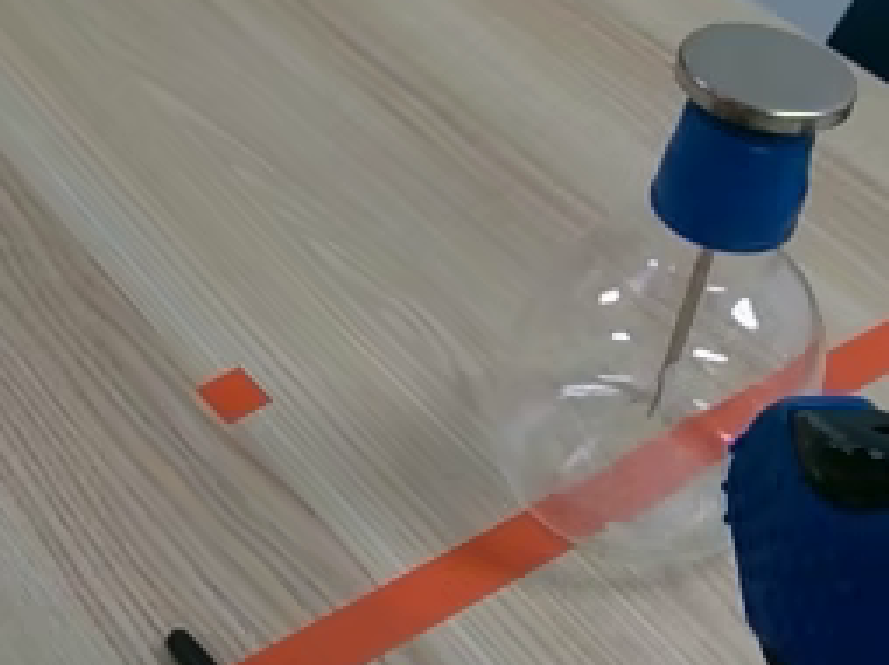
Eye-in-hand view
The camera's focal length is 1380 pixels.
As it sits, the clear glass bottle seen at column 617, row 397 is fifteen centimetres tall.
